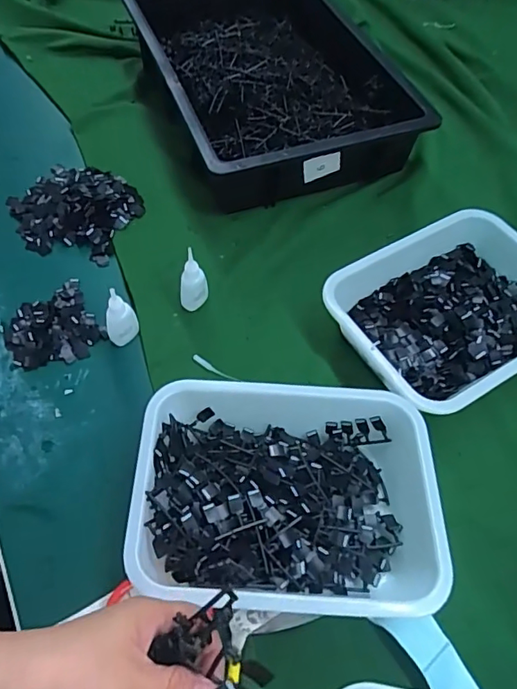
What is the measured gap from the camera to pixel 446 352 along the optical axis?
1.858ft

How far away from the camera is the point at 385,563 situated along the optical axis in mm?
453

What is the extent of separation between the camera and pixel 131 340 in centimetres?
57.2

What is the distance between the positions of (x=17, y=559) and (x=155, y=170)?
533 mm

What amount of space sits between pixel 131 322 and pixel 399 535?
34.0 cm

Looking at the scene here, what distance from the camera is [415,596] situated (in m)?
0.389

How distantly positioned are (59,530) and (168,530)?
0.400 ft

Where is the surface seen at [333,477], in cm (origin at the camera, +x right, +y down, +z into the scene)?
(6.7, 12.0, 47.5)

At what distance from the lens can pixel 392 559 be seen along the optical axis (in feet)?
1.498

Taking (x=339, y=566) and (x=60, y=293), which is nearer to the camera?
(x=339, y=566)

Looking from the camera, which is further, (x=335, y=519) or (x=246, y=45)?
(x=246, y=45)

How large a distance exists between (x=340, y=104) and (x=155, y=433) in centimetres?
53.6

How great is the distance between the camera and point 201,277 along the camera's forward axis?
569 mm

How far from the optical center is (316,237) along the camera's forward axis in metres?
0.654

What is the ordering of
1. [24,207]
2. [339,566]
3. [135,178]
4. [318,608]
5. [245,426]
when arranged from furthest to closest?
[135,178] → [24,207] → [245,426] → [339,566] → [318,608]

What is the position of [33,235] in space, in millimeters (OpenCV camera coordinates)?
(-290, -139, 644)

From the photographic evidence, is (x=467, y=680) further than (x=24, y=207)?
No

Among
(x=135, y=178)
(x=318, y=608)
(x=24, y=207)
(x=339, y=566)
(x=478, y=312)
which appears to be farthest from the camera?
(x=135, y=178)

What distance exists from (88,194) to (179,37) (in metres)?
0.317

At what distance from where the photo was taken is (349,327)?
53.8 centimetres

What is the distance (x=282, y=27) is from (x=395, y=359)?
0.624 metres

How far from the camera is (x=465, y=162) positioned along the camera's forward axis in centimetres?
72.1

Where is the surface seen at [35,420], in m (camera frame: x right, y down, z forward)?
(-0.228, 0.076, 0.514)
